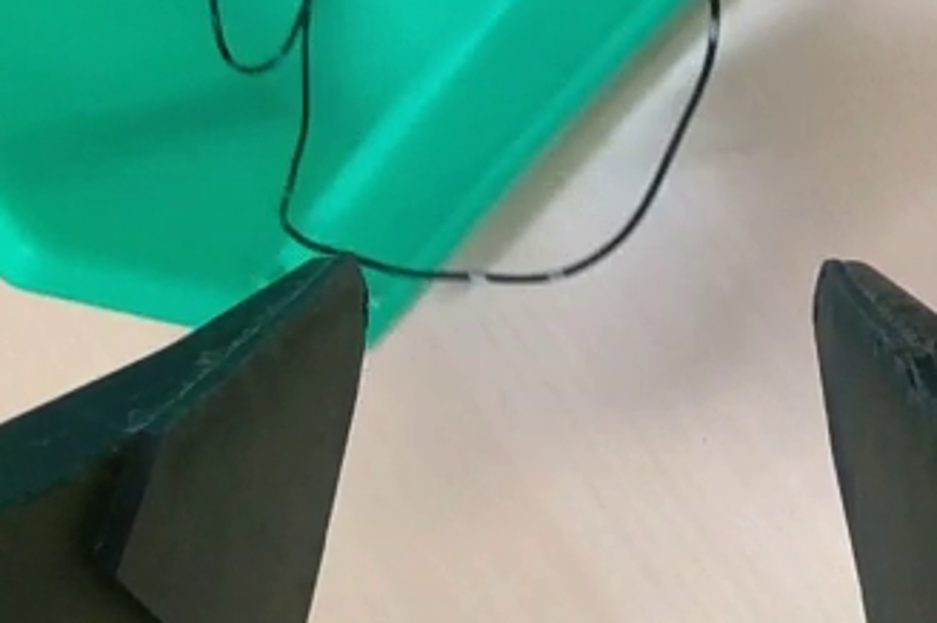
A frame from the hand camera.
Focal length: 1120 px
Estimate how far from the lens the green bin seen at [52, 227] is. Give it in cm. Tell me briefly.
Somewhere near 18.0 centimetres.
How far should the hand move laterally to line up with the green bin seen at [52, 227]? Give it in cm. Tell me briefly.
8.8 centimetres to the left or so.
